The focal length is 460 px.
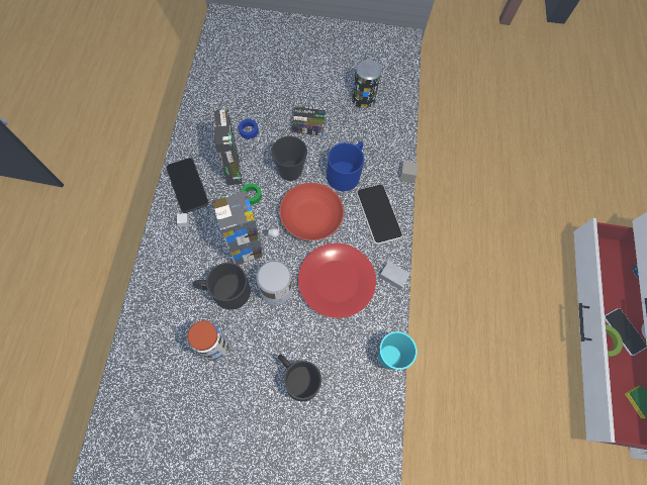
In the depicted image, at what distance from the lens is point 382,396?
986 millimetres

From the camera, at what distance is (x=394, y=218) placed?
1136 millimetres

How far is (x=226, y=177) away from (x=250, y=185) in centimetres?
6.0

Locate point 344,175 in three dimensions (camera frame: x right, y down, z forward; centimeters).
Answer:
(5.0, -16.1, 109.3)

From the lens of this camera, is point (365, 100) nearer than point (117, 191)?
Yes

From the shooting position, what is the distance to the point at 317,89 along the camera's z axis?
1285 mm

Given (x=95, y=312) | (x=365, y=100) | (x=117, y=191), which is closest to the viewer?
(x=365, y=100)

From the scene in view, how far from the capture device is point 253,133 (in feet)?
3.931

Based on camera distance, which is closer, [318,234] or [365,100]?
[318,234]

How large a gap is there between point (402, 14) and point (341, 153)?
0.523 meters

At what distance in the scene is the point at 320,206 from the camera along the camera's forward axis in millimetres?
1144

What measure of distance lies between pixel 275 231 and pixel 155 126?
1.269 metres

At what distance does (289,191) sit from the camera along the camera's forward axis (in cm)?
112.0

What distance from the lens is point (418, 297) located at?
5.980ft

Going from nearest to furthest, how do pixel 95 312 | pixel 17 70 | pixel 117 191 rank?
pixel 95 312, pixel 117 191, pixel 17 70

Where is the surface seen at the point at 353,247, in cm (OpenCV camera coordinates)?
(7.2, 1.1, 109.3)

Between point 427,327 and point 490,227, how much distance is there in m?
0.534

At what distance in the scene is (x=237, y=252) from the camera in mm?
1009

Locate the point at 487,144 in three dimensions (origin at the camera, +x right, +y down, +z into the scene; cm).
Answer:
(76.1, -45.2, 211.0)

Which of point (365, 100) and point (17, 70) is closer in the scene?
point (365, 100)

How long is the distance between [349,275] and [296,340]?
0.639 feet

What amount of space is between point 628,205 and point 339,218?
1.606 m

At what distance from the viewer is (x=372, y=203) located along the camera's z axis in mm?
1149
